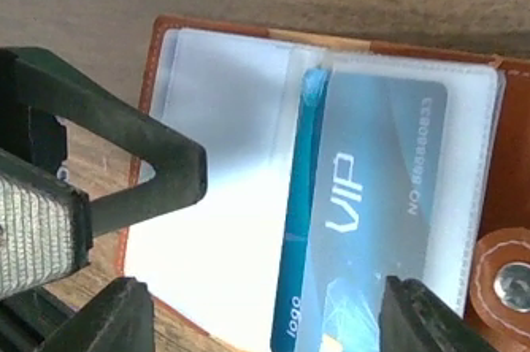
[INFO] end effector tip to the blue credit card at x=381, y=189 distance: 6 centimeters
